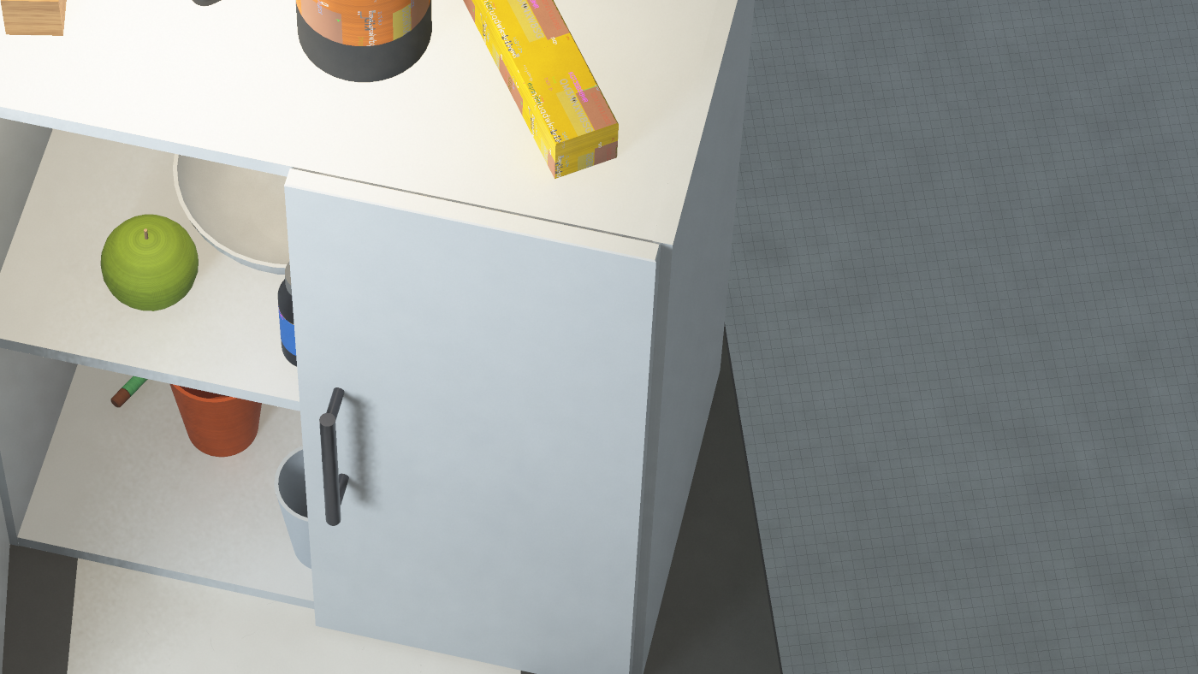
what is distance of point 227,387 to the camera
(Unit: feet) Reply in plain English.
About 9.6 ft.

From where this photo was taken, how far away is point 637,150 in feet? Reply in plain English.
It's roughly 8.8 ft from the lens.

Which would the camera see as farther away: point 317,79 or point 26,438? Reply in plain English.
It would be point 26,438.

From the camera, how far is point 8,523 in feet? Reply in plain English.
Its depth is about 10.4 ft.

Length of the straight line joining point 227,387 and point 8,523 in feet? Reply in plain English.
About 1.1 ft.

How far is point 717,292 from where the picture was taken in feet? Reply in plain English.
10.2 ft.

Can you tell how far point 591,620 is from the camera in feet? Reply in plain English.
It's 10.0 ft away.

